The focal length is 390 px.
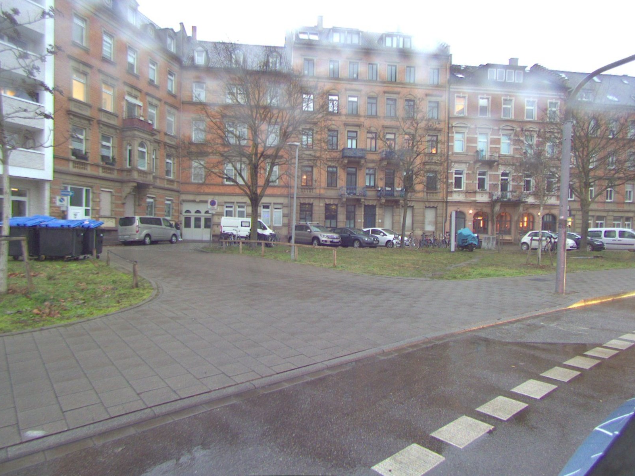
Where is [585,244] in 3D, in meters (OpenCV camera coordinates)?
(16.82, 0.42, 26.04)

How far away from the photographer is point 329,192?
38.5 metres

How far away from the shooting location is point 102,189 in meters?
27.6

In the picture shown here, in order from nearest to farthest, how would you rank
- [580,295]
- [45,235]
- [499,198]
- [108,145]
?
[580,295] < [45,235] < [108,145] < [499,198]

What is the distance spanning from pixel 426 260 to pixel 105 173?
23044mm

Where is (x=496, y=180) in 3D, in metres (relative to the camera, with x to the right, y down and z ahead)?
(18.34, -5.68, 41.72)

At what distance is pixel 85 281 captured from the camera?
8.96 m

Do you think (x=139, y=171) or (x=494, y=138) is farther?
(x=494, y=138)

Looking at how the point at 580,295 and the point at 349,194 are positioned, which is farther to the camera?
the point at 349,194

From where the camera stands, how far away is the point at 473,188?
4131 cm

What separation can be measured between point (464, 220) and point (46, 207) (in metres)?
37.1

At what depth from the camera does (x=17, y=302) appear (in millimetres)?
6350

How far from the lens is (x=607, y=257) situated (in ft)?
75.8

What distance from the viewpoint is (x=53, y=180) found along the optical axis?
23.7 meters

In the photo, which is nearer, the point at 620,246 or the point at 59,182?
the point at 59,182

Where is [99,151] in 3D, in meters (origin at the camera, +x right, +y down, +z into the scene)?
(-15.53, -5.91, 27.03)

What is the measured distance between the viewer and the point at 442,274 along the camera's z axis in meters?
12.5

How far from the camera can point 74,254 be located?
13.6 m

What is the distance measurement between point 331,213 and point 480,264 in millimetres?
22967

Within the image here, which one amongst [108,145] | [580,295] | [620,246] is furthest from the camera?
[620,246]

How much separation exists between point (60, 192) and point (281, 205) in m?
19.4

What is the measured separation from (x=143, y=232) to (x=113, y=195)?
4.89 m

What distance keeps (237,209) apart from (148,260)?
23017mm
